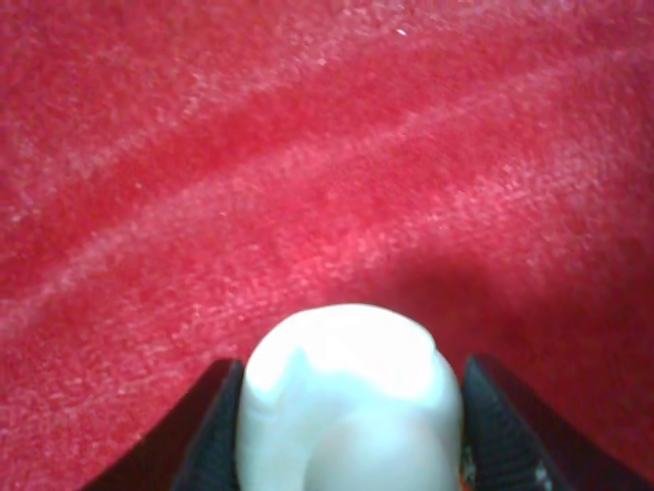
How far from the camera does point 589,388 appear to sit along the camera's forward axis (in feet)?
0.54

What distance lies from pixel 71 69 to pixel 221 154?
44 millimetres

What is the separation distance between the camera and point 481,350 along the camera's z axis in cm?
16.5

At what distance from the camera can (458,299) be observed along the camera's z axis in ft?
0.54

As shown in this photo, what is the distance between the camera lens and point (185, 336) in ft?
0.56

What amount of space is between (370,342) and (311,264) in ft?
0.19

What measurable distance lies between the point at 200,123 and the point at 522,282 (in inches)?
3.68

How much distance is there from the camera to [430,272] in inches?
6.45

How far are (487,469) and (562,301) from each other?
7.4cm

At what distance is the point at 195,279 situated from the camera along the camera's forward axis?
167 millimetres

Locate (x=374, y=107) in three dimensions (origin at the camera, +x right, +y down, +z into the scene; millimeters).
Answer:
(12, -34, 159)

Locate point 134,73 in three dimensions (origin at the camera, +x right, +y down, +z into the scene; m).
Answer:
(-0.049, -0.043, 0.161)

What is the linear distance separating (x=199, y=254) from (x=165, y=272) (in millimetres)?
11

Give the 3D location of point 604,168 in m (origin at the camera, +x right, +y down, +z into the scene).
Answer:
(0.070, -0.019, 0.158)

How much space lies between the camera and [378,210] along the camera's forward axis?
162mm

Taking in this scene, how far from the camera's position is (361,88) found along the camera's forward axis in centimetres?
15.8

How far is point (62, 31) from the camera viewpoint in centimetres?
16.0

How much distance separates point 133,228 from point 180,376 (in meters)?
0.04
